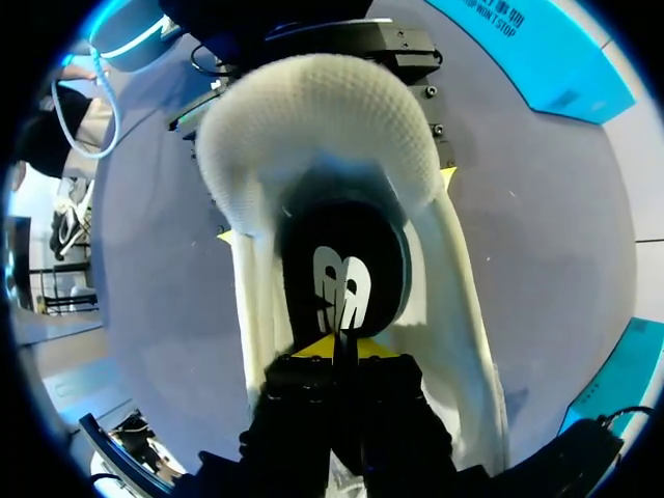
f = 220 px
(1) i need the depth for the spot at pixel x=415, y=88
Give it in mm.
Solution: 76 millimeters.
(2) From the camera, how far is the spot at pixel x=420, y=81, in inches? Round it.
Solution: 3 inches.
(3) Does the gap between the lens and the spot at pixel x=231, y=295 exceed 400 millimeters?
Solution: Nope.
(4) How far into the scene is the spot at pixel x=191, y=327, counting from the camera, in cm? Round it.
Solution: 15 centimeters.
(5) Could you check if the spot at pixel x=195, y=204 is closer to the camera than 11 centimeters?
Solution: Nope.
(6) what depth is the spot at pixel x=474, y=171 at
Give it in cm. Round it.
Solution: 14 centimeters.
